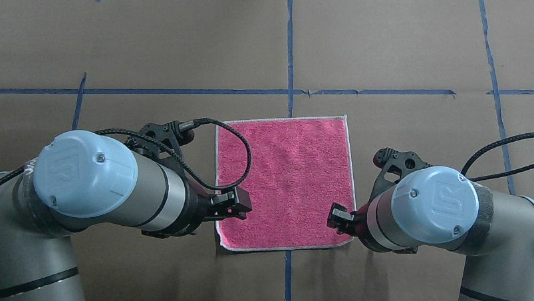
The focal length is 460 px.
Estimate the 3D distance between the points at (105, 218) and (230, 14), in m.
0.624
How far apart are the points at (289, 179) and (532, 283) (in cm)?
44.4
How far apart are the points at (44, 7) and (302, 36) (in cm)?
54.2
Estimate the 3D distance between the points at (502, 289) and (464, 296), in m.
0.044
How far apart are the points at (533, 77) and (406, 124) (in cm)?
27.4
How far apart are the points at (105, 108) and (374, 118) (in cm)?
51.2
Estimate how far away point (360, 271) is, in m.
0.783
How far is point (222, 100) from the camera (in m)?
0.894
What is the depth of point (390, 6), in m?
0.972
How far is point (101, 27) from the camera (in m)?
0.942
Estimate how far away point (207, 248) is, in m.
0.791
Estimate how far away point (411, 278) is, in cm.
78.3
